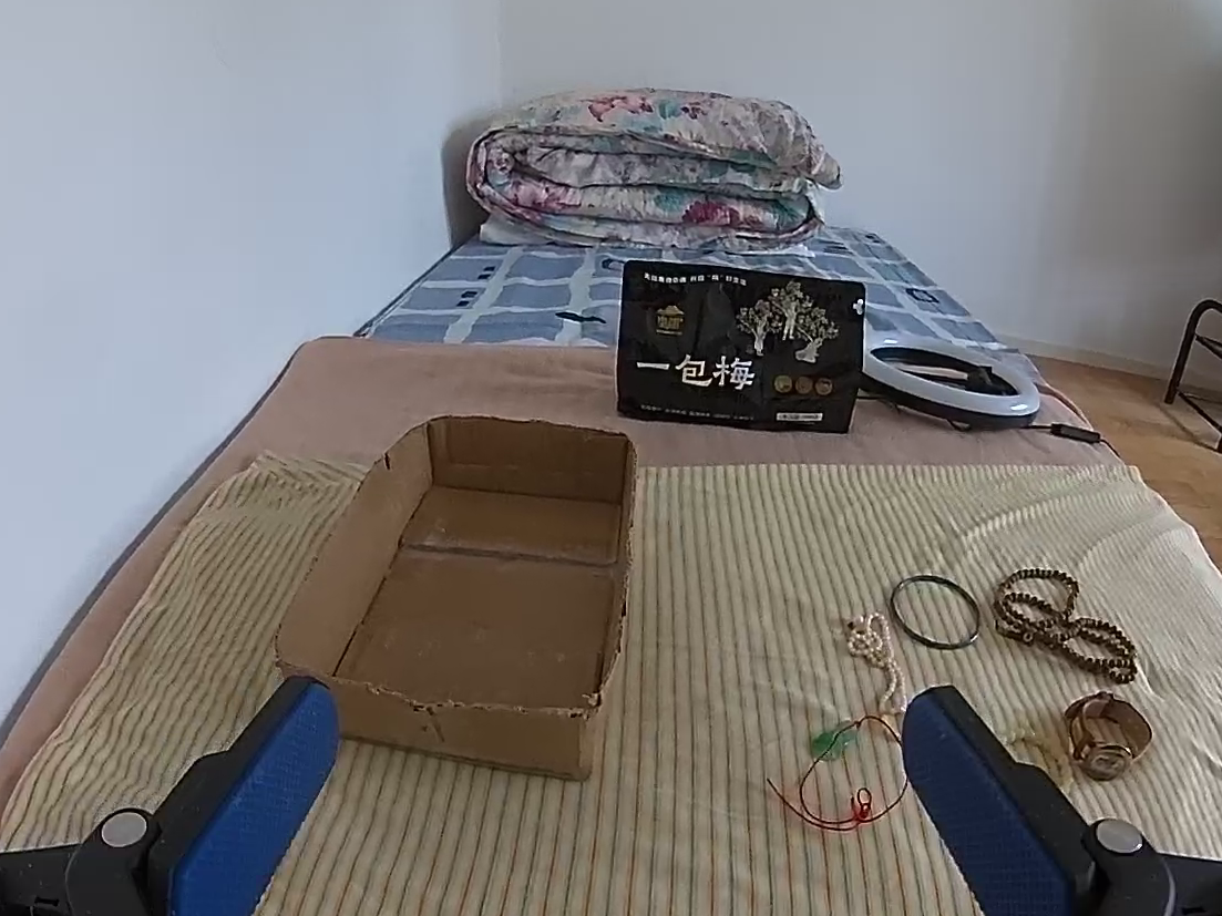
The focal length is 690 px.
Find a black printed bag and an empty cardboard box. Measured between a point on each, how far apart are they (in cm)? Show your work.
Black printed bag: pixel (742, 347), depth ~ 62.6 cm
Empty cardboard box: pixel (478, 601), depth ~ 42.7 cm
Difference in the image plane ~ 29.3 cm
Depth difference = 62.6 - 42.7 = 19.9 cm
Total distance = sqrt(difference in the image plane**2 + depth difference**2) = sqrt(29.3**2 + 19.9**2) = 35.4 cm
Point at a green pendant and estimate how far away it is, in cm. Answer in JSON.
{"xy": [831, 741], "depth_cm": 34.7}
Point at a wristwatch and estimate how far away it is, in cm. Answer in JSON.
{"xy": [1105, 737], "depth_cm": 33.0}
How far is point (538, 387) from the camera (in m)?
0.70
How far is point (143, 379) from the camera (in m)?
0.48
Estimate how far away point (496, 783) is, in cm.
32.4
